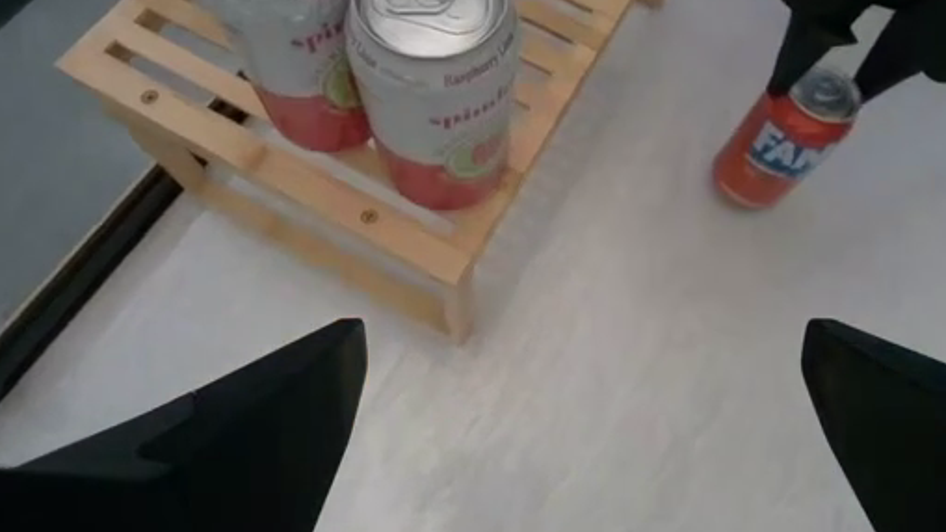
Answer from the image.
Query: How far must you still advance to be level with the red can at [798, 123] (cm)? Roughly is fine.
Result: 31 cm
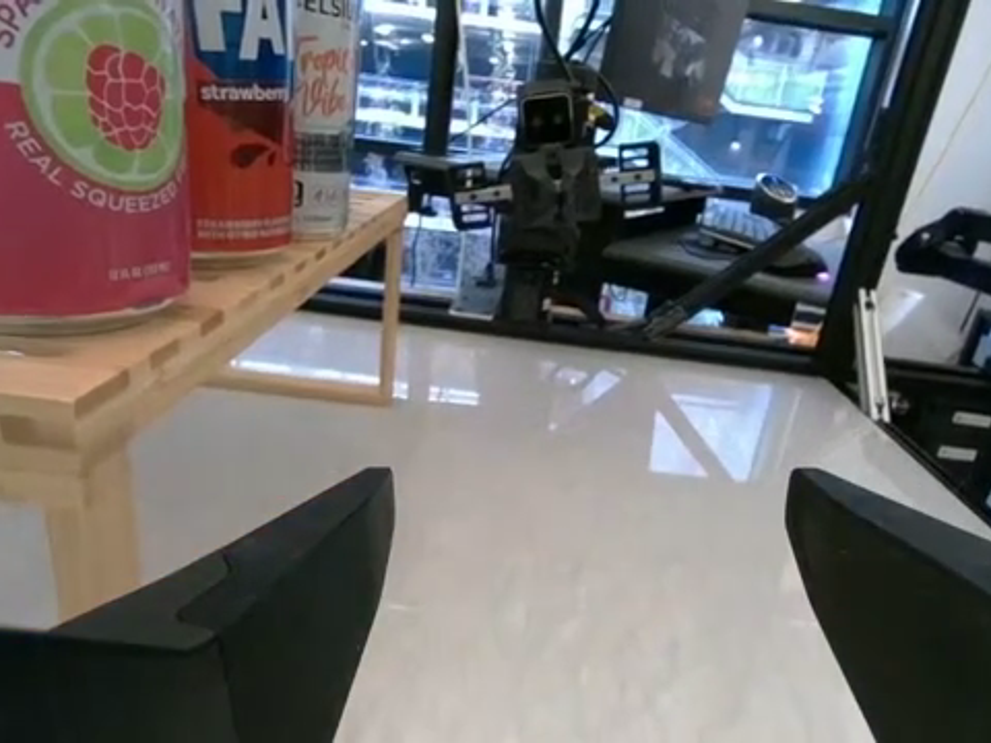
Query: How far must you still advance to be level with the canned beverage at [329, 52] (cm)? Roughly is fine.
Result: 21 cm
